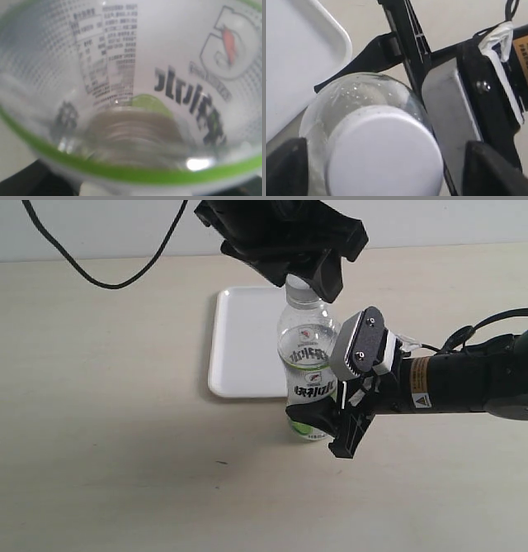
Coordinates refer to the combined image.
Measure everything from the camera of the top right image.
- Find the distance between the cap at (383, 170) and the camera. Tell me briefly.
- About 4.6 inches from the camera.
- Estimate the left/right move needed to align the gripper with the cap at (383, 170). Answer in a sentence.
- It's 0.1 inches to the left.
